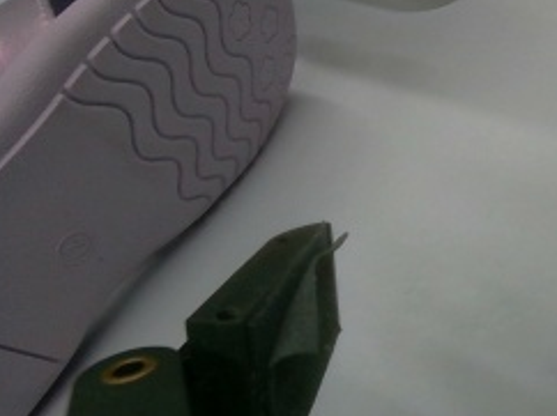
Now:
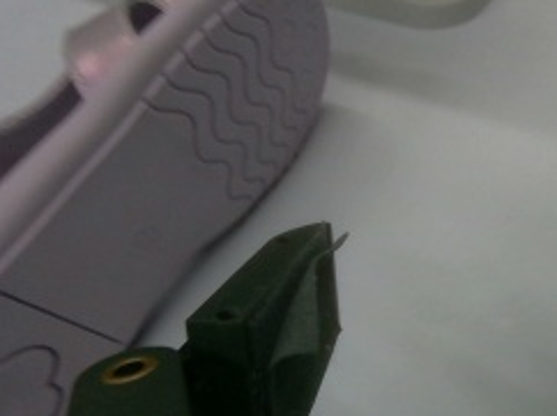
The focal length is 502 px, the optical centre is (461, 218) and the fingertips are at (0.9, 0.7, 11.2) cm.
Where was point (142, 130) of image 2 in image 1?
[63, 125]
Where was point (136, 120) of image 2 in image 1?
[53, 114]
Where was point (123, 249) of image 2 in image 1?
[50, 259]
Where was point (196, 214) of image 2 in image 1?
[142, 217]
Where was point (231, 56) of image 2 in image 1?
[171, 41]
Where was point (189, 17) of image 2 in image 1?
out of view
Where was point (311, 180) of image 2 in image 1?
[279, 176]
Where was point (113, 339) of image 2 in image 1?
[47, 357]
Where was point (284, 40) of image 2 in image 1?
[237, 23]
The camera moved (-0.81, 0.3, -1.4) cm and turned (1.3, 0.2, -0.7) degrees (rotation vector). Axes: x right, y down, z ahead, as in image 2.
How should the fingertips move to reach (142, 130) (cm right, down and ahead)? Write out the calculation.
Match in image 1: (63, 125)
Lens distortion: small
Without the rotation = (63, 125) rotated by (-1.3, -0.2, 0.7) degrees = (63, 132)
Parallax in x = 63 − 142 = -79 px
Pixels from centre = 63 − 461 = -398 px
Depth = (focal length × move right − pixels from centre × move ahead) ÷ parallax = (502 × (-0.81) − (-398) × (-1.4)) ÷ (-79) = (-406.62 − 557.2) ÷ (-79) = -963.82 ÷ (-79) = 12.2 cm
Right of the camera = (x − centre x) × depth ÷ focal length = (142 − 461) × 12.2 ÷ 502 = -7.8 cm
Down from the camera = (y − centre y) × depth ÷ focal length = (130 − 218) × 12.2 ÷ 502 = -2.1 cm
Offset = (right, down, depth) − fingertips = (-7.8, -2.1, 12.2) − (0.9, 0.7, 11.2) = (-8.7, -2.8, 1.0) cm
Between the fingers? no
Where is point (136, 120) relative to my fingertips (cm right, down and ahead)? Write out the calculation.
Match in image 1: (53, 114)
Lens distortion: small
Without the rotation = (53, 114) rotated by (-1.3, -0.2, 0.7) degrees = (53, 121)
Parallax in x = 53 − 136 = -83 px
Pixels from centre = 53 − 461 = -408 px
Depth = (focal length × move right − pixels from centre × move ahead) ÷ parallax = (502 × (-0.81) − (-408) × (-1.4)) ÷ (-83) = (-406.62 − 571.2) ÷ (-83) = -977.82 ÷ (-83) = 11.8 cm
Right of the camera = (x − centre x) × depth ÷ focal length = (136 − 461) × 11.8 ÷ 502 = -7.6 cm
Down from the camera = (y − centre y) × depth ÷ focal length = (120 − 218) × 11.8 ÷ 502 = -2.3 cm
Offset = (right, down, depth) − fingertips = (-7.6, -2.3, 11.8) − (0.9, 0.7, 11.2) = (-8.5, -3.0, 0.6) cm
Between the fingers? no
